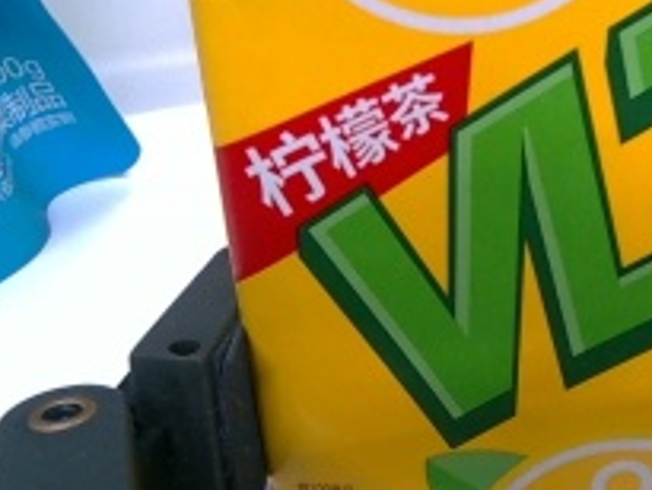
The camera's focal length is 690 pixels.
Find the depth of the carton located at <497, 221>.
64 mm
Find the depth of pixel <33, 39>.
149 mm
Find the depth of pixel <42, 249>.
166 mm
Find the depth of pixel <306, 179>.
65 mm
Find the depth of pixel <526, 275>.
65 mm
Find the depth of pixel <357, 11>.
57 mm
